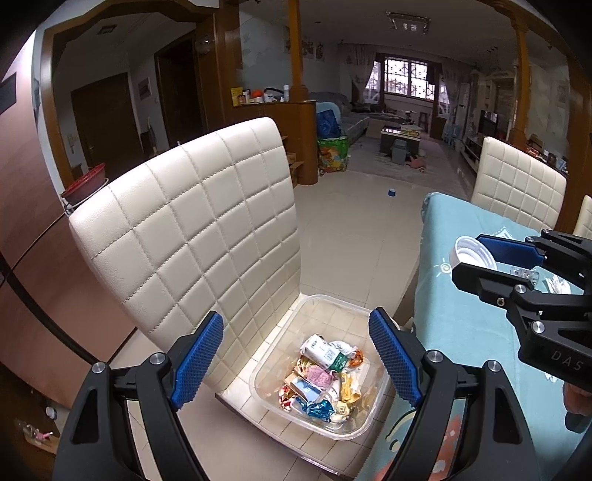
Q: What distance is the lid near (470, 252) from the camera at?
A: 13.0 cm.
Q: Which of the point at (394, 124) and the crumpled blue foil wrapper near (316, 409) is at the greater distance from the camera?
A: The point at (394, 124).
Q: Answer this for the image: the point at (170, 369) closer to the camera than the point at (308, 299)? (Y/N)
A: Y.
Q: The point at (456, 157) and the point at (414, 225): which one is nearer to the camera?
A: The point at (414, 225).
